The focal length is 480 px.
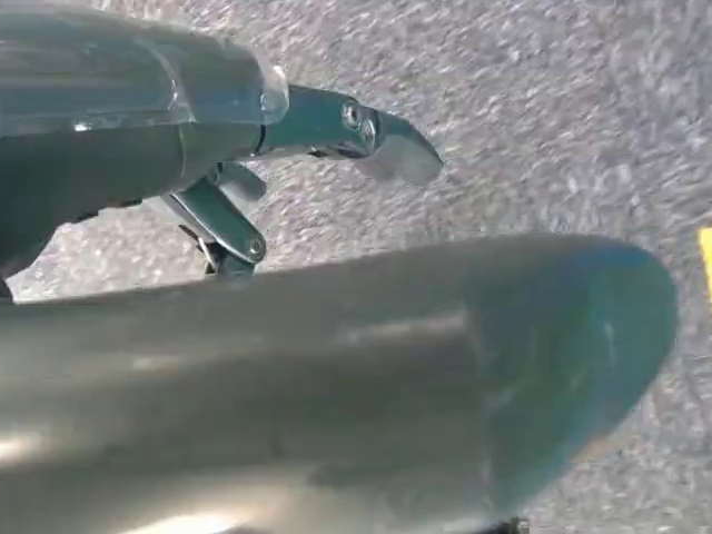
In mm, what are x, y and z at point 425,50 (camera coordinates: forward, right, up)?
(505, 73, 228)

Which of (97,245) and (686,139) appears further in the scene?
(97,245)

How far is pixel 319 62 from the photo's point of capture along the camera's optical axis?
0.540 m

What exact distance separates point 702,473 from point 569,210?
1.054 feet

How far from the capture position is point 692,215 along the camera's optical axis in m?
0.468

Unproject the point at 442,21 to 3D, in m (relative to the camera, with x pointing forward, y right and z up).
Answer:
(0.494, 0.088, 0.253)

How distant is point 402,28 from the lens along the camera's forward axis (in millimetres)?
507

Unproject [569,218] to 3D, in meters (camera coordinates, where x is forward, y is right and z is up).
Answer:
(0.501, 0.219, 0.050)

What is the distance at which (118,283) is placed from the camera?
2.247 ft

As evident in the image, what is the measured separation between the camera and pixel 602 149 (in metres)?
0.478

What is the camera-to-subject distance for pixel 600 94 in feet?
1.534

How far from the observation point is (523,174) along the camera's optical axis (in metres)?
0.503

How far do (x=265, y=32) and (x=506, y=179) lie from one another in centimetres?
32.2

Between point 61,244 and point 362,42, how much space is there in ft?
1.744

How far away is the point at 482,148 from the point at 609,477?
40.2 centimetres

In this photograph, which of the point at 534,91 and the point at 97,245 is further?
the point at 97,245

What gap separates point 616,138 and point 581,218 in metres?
0.083

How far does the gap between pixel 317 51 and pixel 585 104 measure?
0.288 metres

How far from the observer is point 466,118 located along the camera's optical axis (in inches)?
20.01

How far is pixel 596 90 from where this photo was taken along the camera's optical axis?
1.534ft
